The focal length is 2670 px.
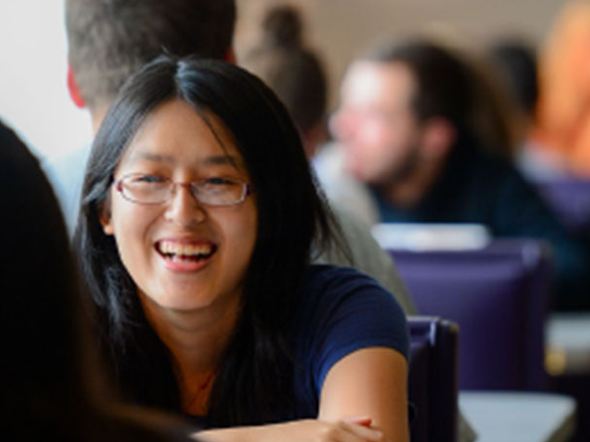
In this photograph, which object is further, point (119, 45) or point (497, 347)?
point (497, 347)

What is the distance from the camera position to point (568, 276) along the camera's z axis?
638 cm

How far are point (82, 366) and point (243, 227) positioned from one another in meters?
1.33

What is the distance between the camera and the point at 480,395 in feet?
15.3

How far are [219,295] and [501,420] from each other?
1.23 meters

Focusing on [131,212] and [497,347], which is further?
[497,347]

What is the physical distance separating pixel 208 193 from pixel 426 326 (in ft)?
1.48

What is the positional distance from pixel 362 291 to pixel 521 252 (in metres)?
1.89

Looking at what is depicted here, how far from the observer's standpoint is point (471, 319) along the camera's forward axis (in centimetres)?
484

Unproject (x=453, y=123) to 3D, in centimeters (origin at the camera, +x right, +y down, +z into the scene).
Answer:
(39, -24, 661)

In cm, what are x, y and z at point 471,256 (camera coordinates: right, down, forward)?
(32, 7, 487)

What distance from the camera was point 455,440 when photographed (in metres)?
3.24

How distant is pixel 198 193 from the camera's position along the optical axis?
9.67ft

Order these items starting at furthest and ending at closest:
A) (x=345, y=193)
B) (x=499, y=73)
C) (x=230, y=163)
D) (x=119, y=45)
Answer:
1. (x=499, y=73)
2. (x=345, y=193)
3. (x=119, y=45)
4. (x=230, y=163)

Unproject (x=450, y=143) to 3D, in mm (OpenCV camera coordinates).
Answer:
(386, -193, 6625)

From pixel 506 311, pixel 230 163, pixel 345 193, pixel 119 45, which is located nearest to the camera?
pixel 230 163

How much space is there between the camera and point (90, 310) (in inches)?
117

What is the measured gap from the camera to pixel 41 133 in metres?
5.54

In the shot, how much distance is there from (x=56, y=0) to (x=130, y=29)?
5.79 feet

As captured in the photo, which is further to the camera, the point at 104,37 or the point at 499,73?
the point at 499,73

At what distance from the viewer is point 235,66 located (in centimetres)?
303

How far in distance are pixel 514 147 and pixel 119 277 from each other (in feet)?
15.4

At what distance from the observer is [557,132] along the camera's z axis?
10.7 m
